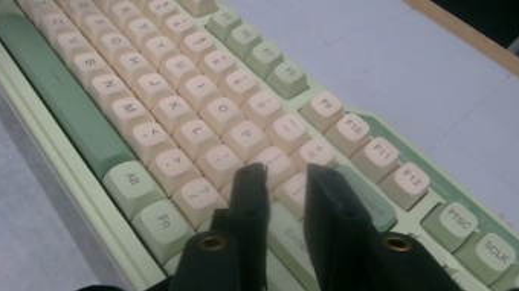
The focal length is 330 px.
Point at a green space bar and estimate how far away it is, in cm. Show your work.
Location: (101, 147)
Edge pixels: (45, 102), (75, 81)
Span in the image = sqrt((75 - 45)**2 + (102 - 81)**2) = 37 px
Real span ~ 1.7 cm
Depth = focal length * real span / span in the image = 330 * 1.7 / 37 = 15.2 cm
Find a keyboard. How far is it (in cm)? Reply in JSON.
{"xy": [159, 98], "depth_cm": 16.4}
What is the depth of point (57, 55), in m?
0.174
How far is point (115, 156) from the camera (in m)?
0.141
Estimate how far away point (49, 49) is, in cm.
16.9
